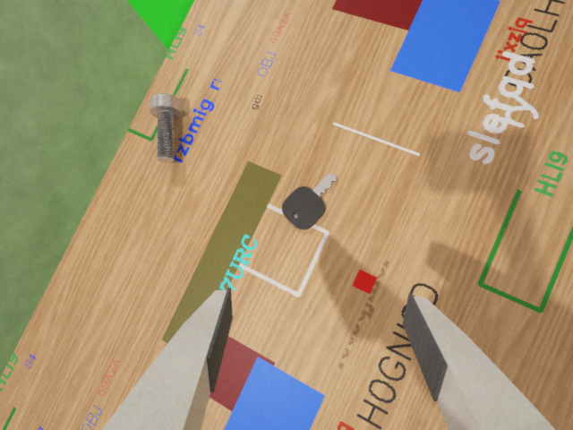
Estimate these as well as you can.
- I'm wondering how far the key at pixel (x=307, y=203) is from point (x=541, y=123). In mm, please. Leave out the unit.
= 158
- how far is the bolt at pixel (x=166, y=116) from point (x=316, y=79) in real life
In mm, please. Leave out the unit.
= 115
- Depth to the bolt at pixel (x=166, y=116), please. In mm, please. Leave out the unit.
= 248
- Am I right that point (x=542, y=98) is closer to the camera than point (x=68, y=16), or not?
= Yes
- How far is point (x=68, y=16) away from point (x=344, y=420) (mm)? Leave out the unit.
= 663
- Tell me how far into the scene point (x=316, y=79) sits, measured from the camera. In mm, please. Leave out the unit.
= 248
